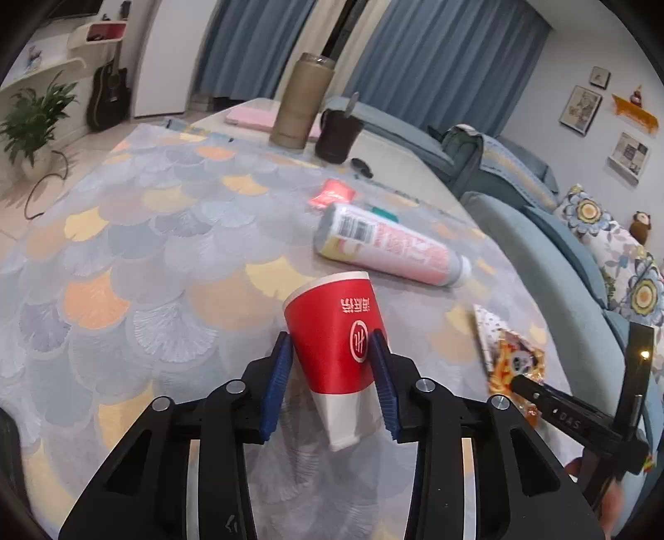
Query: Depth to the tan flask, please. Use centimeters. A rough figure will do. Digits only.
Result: 36
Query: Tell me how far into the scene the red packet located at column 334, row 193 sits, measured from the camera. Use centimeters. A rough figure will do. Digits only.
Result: 29
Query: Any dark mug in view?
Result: Yes
